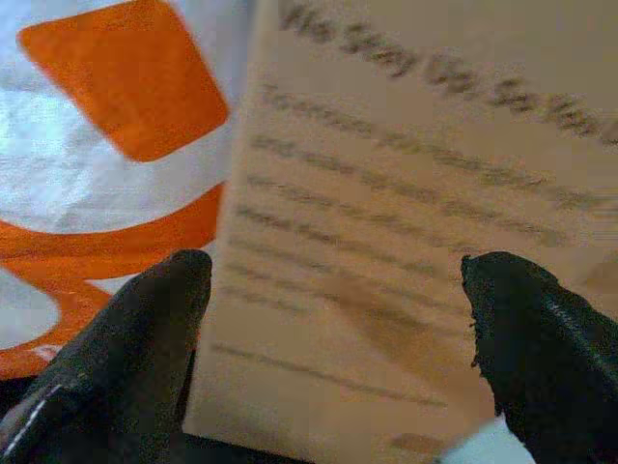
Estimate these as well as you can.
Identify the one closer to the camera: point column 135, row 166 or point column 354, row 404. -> point column 135, row 166
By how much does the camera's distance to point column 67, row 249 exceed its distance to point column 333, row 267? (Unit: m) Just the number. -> 0.039
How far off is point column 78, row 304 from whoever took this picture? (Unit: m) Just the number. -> 0.244
